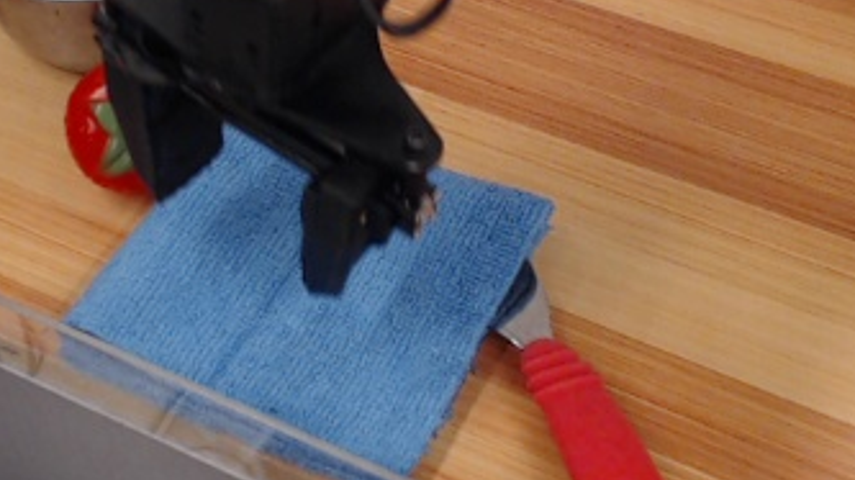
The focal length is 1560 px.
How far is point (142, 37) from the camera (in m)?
0.384
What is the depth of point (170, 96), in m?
0.396
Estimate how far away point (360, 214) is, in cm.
36.4
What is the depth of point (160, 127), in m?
0.399
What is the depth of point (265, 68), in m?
0.348
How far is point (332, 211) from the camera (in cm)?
36.4
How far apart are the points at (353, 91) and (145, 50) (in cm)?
5.8
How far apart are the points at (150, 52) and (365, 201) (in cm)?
6.8
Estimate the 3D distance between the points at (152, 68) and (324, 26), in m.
0.053
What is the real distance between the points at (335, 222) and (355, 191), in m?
0.011
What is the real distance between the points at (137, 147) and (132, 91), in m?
0.024
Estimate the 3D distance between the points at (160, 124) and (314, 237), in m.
0.054
